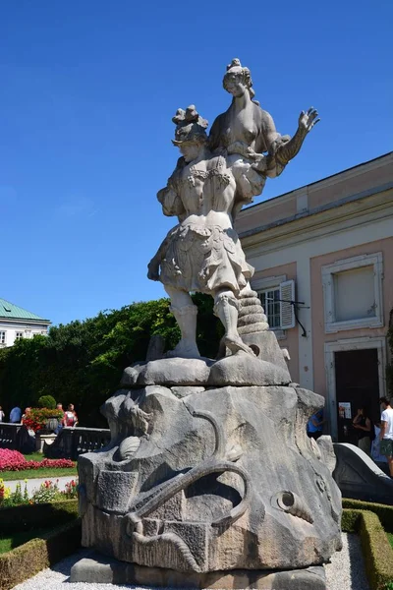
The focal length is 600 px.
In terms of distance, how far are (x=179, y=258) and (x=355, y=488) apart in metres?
5.24

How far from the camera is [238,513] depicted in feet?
13.1

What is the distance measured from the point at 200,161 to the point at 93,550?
3.66 meters

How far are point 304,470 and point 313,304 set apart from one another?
1539 cm

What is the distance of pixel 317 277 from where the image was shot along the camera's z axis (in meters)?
19.8

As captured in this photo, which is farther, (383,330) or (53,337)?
(53,337)

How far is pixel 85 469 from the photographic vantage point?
15.6 ft

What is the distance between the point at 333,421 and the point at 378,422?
1635mm

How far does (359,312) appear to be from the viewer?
60.3 ft

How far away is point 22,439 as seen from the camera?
1780 cm

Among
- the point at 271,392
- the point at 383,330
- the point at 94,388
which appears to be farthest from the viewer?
the point at 94,388

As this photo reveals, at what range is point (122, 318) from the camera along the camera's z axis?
82.7 ft

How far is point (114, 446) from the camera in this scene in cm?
494

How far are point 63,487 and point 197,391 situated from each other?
6520mm

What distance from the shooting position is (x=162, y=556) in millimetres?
4059

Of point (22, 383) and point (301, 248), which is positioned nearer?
point (301, 248)

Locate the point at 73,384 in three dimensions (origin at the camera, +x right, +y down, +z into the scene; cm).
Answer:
(-546, 398, 2661)

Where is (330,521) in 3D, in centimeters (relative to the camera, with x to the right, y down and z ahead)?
(99, 168, 445)

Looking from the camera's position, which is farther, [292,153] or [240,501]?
[292,153]

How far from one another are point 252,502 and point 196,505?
39 centimetres

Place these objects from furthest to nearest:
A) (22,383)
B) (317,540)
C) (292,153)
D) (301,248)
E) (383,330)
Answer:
(22,383) → (301,248) → (383,330) → (292,153) → (317,540)

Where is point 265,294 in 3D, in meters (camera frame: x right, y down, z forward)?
(2.49, -0.02, 21.61)

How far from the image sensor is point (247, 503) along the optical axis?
13.3ft
